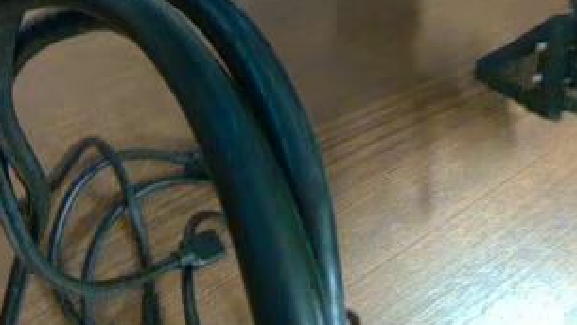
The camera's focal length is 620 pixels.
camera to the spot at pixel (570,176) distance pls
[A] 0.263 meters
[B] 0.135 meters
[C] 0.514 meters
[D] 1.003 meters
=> C
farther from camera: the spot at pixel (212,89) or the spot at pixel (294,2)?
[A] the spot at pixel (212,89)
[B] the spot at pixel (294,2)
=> B
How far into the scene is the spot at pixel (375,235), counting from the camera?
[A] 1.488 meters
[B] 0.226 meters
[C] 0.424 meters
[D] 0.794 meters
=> C
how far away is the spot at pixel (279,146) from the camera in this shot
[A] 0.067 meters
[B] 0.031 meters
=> A
